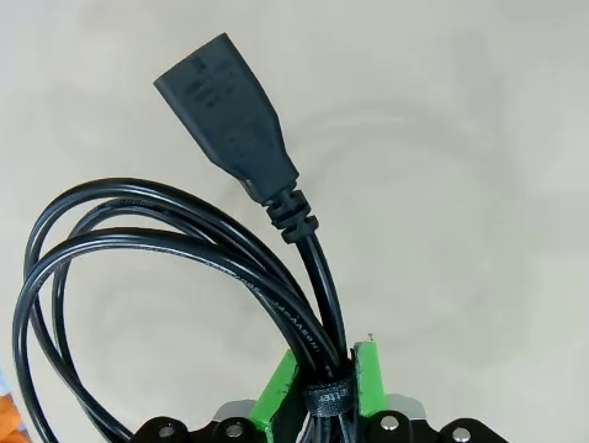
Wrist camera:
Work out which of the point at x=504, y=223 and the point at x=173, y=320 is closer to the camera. the point at x=504, y=223
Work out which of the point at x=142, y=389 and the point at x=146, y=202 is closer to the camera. the point at x=146, y=202
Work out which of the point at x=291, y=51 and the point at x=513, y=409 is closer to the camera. the point at x=291, y=51
